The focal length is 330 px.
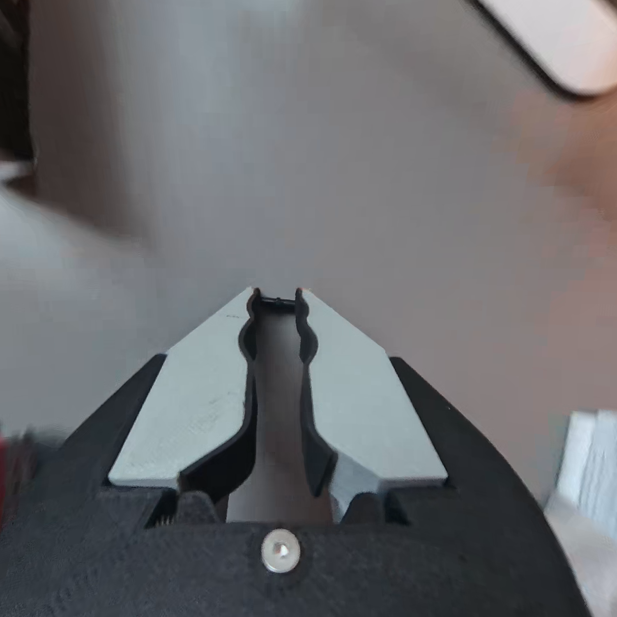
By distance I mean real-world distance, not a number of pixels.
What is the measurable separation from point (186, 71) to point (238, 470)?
0.556 feet

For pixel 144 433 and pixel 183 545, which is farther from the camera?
pixel 144 433

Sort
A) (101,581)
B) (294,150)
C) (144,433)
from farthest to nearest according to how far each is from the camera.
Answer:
(294,150)
(144,433)
(101,581)

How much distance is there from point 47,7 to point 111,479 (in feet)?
0.648

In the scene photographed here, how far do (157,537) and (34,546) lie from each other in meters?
0.021

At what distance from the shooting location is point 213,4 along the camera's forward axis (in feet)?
0.509

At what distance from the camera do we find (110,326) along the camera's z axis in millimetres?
139

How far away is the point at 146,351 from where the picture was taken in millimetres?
141

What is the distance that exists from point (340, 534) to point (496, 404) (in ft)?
0.506

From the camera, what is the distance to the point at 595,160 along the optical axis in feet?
0.632

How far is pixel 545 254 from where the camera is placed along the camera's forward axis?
184 mm

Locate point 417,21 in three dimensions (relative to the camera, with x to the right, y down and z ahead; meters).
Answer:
(0.053, -0.140, 0.175)

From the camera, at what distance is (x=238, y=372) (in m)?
0.088

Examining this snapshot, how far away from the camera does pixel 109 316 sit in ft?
0.456

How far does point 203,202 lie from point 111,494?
125 millimetres

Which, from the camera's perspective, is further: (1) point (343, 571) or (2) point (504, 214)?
(2) point (504, 214)

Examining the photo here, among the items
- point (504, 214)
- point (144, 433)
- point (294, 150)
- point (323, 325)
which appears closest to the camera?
point (144, 433)

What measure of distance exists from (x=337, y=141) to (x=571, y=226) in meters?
0.130

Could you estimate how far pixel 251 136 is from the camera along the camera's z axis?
15.6 centimetres

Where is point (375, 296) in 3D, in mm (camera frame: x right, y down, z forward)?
(32, -5, 165)

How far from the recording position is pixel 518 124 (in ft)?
0.604

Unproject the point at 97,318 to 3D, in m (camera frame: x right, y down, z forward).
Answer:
(-0.093, 0.005, 0.138)
